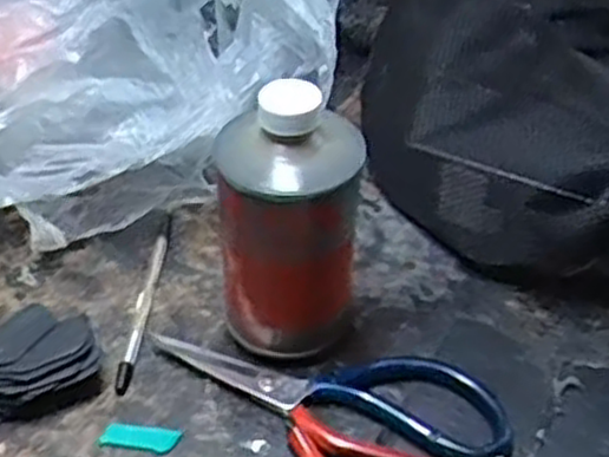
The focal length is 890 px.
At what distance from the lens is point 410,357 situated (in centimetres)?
49.2

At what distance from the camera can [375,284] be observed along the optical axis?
1.786ft

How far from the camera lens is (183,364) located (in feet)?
1.620

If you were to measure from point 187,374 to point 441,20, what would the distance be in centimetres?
30.7

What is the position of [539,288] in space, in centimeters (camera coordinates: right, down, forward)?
(14.0, 3.6, 53.5)

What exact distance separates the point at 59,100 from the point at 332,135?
156 mm

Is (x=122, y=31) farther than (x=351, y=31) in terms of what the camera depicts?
No

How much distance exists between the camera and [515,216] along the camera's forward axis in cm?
53.2

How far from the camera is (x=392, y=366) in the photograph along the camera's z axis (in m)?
0.488

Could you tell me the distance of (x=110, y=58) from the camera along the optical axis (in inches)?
19.63

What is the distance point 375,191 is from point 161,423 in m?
0.225

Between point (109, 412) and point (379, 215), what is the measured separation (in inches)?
8.73

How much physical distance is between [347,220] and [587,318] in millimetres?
174

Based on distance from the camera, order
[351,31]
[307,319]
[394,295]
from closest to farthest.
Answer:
[307,319]
[394,295]
[351,31]

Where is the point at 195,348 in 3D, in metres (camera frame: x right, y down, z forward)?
(-0.061, 0.067, 0.501)

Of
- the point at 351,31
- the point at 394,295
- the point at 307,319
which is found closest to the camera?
the point at 307,319

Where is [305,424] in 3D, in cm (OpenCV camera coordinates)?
(0.0, 9.9, 45.8)

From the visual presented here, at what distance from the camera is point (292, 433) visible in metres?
0.458

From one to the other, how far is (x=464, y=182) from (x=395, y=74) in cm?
10.5

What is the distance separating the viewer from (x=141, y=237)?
0.567 m

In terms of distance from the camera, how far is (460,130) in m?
0.559

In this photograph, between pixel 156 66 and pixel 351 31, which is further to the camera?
pixel 351 31

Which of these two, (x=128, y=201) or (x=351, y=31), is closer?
(x=128, y=201)
